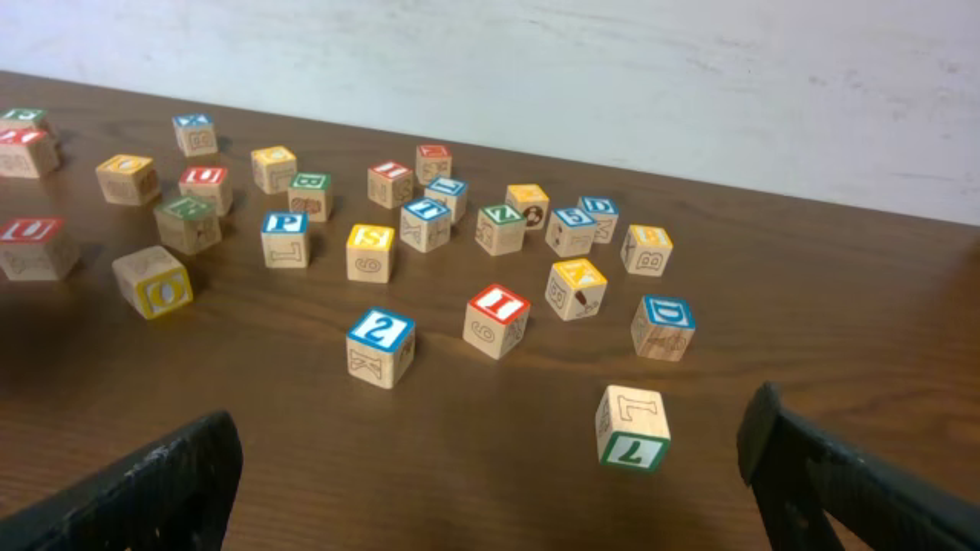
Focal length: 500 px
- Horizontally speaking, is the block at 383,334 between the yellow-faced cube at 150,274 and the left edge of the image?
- No.
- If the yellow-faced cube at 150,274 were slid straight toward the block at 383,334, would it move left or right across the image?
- Right.
